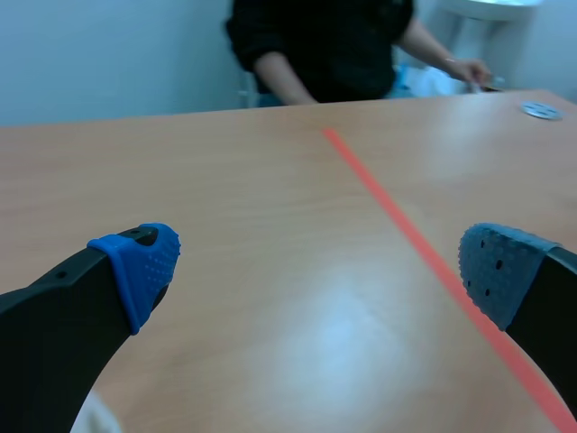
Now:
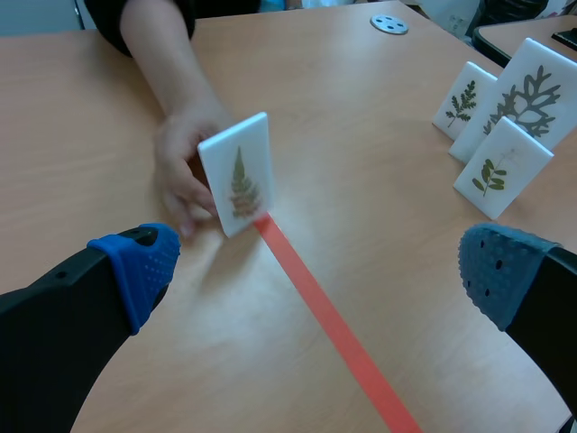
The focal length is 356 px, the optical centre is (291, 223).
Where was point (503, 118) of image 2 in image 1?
out of view
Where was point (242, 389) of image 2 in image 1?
out of view
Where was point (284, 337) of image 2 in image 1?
[474, 394]
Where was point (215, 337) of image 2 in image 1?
[406, 382]
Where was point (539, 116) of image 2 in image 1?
out of view
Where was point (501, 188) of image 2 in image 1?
out of view
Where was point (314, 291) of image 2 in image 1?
[496, 353]
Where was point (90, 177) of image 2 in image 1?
[278, 223]
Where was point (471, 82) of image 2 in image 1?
out of view
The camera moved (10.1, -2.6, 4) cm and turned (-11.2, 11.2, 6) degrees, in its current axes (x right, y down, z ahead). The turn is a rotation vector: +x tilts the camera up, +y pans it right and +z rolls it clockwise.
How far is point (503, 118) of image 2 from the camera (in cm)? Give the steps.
In image 1: out of view, so can't triangulate
Depth ≈ 35.6 cm
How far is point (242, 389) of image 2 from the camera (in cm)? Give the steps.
In image 1: out of view, so can't triangulate
Depth ≈ 25.2 cm
